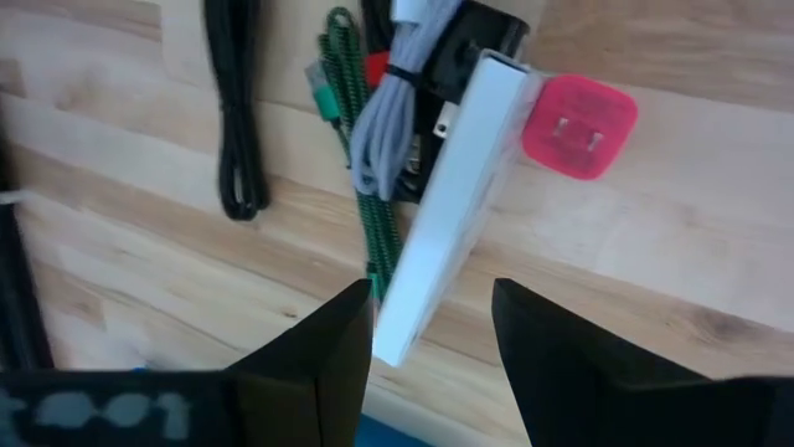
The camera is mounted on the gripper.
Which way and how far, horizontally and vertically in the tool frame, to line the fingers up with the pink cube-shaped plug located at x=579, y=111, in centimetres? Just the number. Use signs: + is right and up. [5.5, 4.6]
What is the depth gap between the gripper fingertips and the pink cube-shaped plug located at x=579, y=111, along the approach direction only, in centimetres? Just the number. 5.4
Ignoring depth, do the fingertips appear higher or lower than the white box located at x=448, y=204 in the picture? Lower
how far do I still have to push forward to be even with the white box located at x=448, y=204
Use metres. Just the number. 0.027
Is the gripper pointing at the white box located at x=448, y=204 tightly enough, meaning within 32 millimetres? Yes
